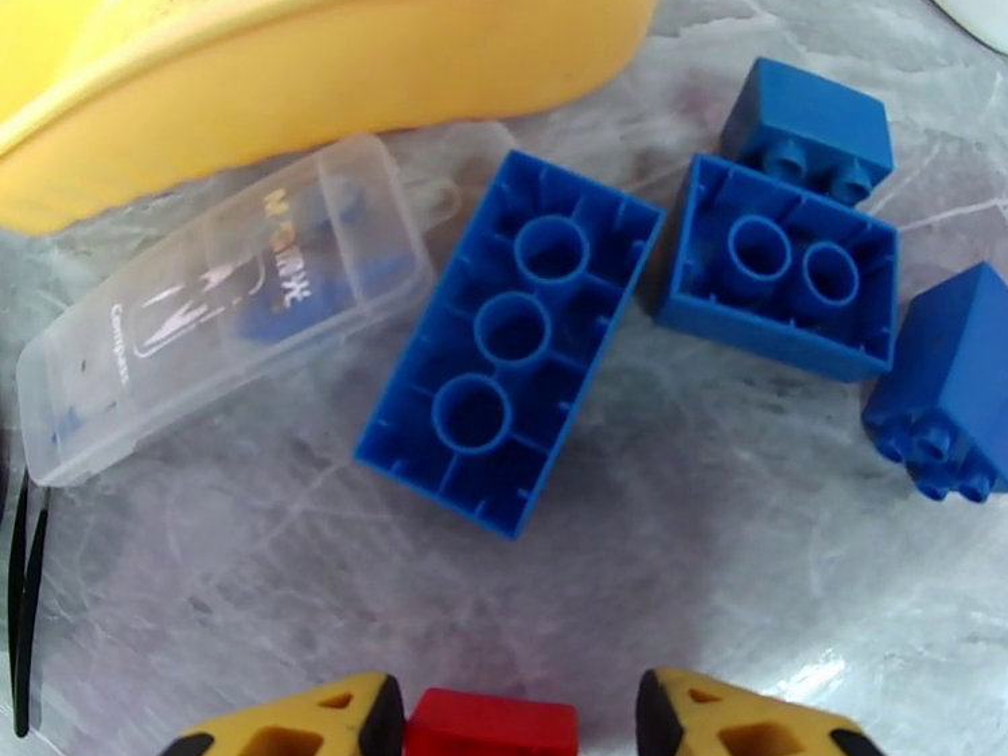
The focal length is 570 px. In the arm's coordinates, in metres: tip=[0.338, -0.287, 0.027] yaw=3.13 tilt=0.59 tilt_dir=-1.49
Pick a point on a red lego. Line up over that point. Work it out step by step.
Red lego: at (491, 753)
Going straight down, the gripper lands at: (539, 655)
Offset right in the picture ≈ -0.007 m
Offset up in the picture ≈ -0.009 m
Picture right, in the arm's axes = (cos(yaw), sin(yaw)) = (cos(3.13), sin(3.13)) = (-1.000, 0.012)
Picture up, in the arm's axes = (-sin(yaw), cos(yaw)) = (-0.012, -1.000)
Move = offset right × picture right + offset up × picture up = -0.007 × (-1.000, 0.012) + (-0.009) × (-0.012, -1.000) = (0.007, 0.009) m
Goal = tip + move = (0.338, -0.287) + (0.007, 0.009) = (0.345, -0.278) m
Length of the move = √(0.007² + 0.009²) = 0.011 m
Lined up before moving (within 0.02 m)? 0.011 < 0.02, so yes
